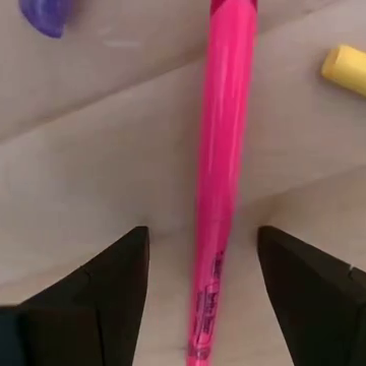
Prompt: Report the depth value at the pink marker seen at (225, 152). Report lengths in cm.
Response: 8.6 cm

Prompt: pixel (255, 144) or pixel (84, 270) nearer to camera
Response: pixel (84, 270)

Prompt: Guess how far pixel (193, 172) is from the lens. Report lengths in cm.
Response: 10.0 cm

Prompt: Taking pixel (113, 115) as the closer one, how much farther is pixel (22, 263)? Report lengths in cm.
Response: 2.0 cm

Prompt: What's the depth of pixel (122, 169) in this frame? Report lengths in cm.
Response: 10.0 cm

